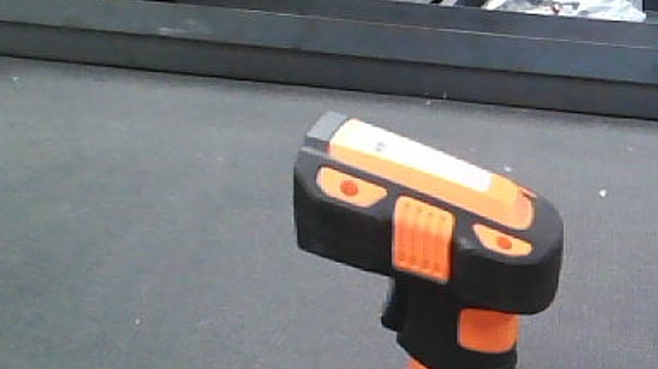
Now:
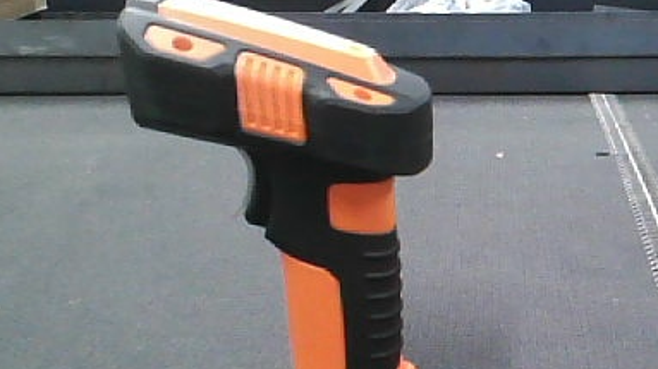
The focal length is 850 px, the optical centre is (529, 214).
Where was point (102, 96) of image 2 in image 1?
[229, 81]
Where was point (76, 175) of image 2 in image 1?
[207, 175]
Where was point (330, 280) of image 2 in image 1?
out of view
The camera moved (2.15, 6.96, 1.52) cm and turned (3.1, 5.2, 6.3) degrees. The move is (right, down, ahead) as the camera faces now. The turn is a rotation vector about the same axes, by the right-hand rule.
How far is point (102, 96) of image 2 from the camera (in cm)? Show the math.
Match in image 1: (229, 81)
Lens distortion: small
Without the rotation = (229, 81) rotated by (-3.1, -5.2, -6.3) degrees = (131, 163)
Disparity in y = 163 - 96 = 67 px
Pixels from centre = 163 - 214 = -51 px
Depth = (focal length * move down - pixels from centre * move ahead) / disparity = (850 * 6.96 - (-51) * 1.52) / 67 = (5916 - (-77.52)) / 67 = 5993.52 / 67 = 89.5 cm
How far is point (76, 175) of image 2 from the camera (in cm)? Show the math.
Match in image 1: (207, 175)
Lens distortion: too large to triangulate
Depth by eye ~ 67.8 cm
